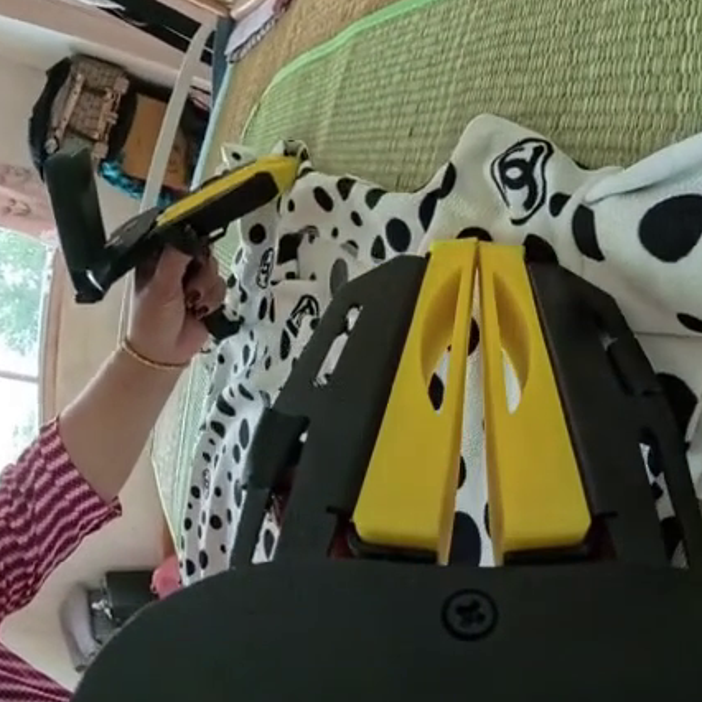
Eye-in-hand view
Please tell me the depth of the spot at pixel x=246, y=94 as seen from the camera. Report lengths in mm. Leave out the unit.
Answer: 645
I'd like the distance from the camera to the spot at pixel x=369, y=45. Report lengths in mm. Leave out the unit.
Answer: 296
Report the depth value at the spot at pixel x=483, y=40. Report lengths in mm. Leave out the unit.
Answer: 193
Please tell me the depth of the spot at pixel x=172, y=285 as seen from the camera. Report lengths in mm. Leave out the unit.
Answer: 353
